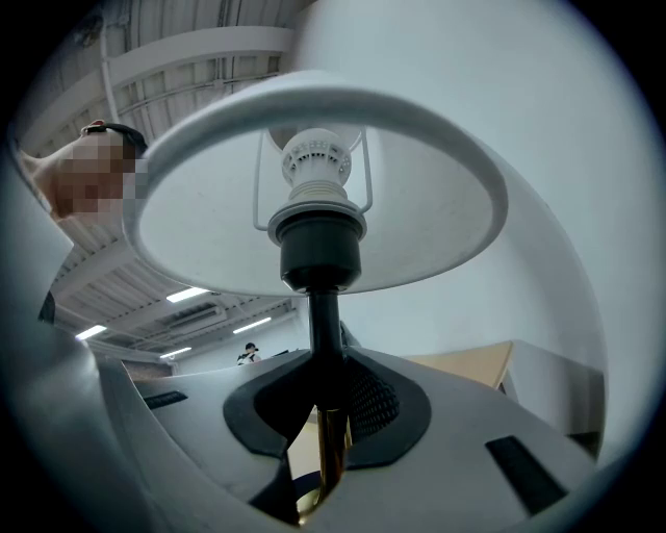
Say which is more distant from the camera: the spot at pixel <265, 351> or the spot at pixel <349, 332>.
That's the spot at pixel <265, 351>.
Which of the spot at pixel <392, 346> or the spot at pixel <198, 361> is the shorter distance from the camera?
I'd say the spot at pixel <392, 346>.
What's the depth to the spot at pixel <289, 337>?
5.78 metres, roughly.
